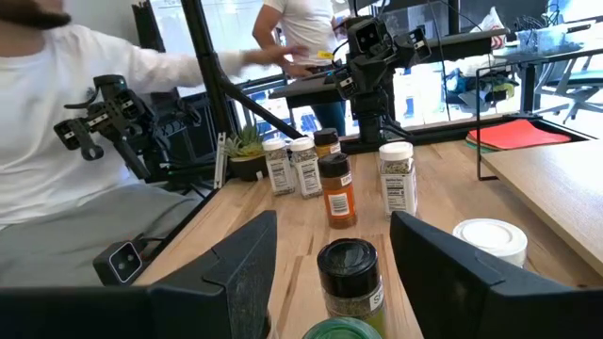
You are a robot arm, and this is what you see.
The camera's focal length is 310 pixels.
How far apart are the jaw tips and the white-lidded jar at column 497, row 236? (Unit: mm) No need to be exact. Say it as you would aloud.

one hundred fifty-one millimetres

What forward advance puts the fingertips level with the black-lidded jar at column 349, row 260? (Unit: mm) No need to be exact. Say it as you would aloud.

seventy-eight millimetres

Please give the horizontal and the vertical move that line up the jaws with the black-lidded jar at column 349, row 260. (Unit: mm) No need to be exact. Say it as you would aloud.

eighteen millimetres right, then seventy-five millimetres down

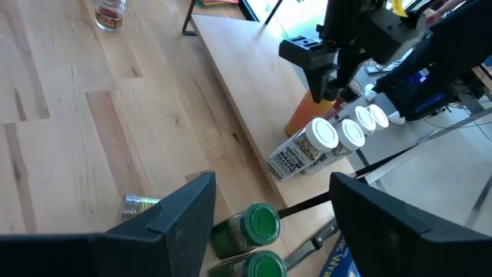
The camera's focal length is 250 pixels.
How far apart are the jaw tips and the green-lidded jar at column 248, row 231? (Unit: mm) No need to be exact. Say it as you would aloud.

one hundred sixty millimetres

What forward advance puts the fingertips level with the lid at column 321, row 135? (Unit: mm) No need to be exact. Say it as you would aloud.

one hundred ninety-eight millimetres

